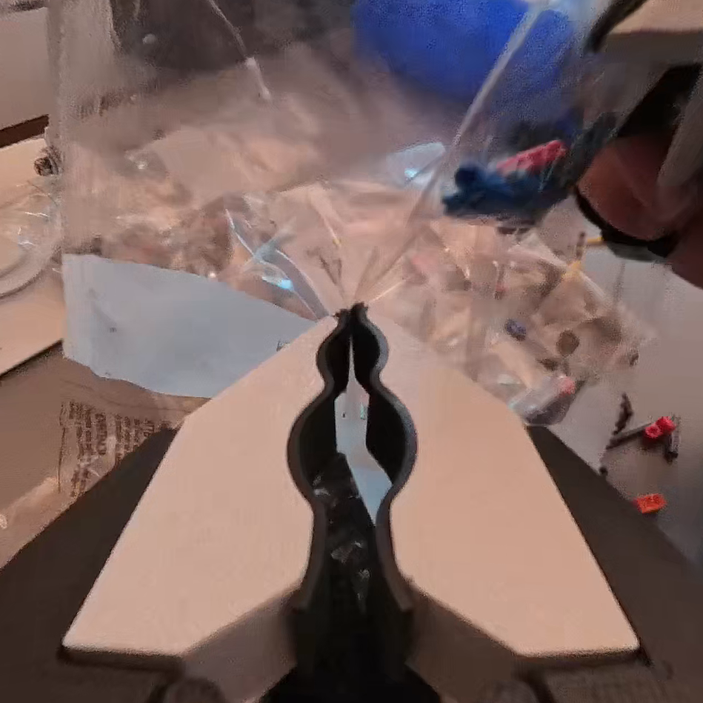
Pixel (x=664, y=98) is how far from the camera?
Around 7 inches.
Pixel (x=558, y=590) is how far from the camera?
Around 3 inches.
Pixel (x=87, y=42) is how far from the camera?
Around 12 inches.
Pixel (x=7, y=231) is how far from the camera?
Around 13 inches.
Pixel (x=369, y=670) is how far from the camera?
Around 9 inches.
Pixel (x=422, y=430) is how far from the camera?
Around 4 inches.
